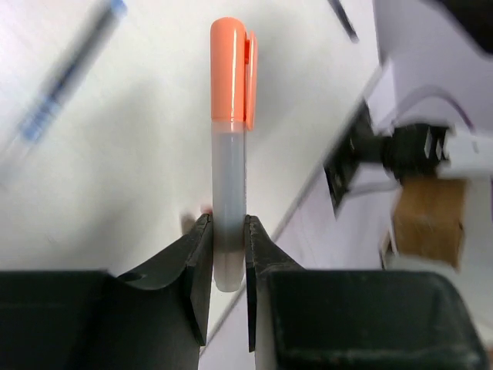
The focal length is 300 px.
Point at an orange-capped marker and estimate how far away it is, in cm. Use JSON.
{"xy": [233, 50], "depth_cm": 11.8}
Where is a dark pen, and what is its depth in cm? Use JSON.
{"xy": [344, 18], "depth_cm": 48.2}
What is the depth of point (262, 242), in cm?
10.4
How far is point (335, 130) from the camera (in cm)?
51.0
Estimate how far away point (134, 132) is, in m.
0.233
